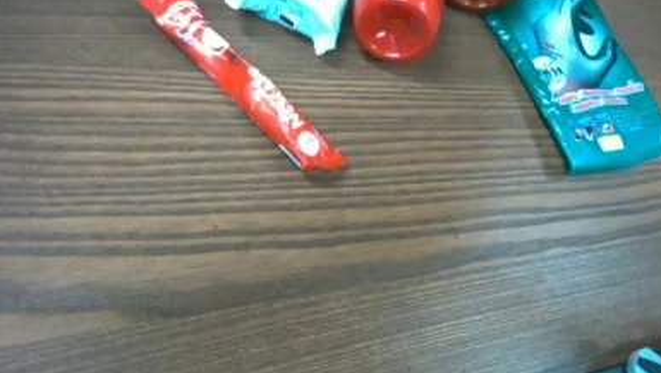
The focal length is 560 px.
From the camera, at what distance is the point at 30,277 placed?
278mm

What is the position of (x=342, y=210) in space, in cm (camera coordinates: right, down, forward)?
(0.8, 1.5, 34.1)

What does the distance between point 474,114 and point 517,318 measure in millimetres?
153

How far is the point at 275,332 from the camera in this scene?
0.977 ft

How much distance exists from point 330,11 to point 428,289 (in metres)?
0.187

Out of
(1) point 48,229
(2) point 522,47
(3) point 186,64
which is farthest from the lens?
(2) point 522,47

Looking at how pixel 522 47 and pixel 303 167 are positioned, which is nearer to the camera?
pixel 303 167

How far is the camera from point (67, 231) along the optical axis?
29.2cm

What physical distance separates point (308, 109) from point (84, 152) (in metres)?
0.131

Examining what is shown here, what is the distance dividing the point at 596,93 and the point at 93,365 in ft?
1.312

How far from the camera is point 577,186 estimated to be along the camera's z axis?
40.7 cm

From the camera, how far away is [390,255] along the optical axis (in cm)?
33.7

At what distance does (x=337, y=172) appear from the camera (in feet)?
1.153

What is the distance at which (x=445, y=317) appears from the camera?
0.329 metres

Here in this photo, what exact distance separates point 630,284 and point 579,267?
0.046 m

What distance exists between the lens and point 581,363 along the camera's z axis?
1.119 feet

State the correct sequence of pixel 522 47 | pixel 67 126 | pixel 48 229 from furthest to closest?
1. pixel 522 47
2. pixel 67 126
3. pixel 48 229

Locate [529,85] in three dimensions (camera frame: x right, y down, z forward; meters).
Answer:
(0.157, -0.080, 0.427)

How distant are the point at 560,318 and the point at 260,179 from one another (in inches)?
8.44

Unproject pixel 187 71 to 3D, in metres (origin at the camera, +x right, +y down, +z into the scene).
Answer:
(-0.084, -0.069, 0.353)

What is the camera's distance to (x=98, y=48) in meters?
0.342

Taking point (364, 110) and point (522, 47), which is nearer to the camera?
point (364, 110)

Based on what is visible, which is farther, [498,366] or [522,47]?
[522,47]
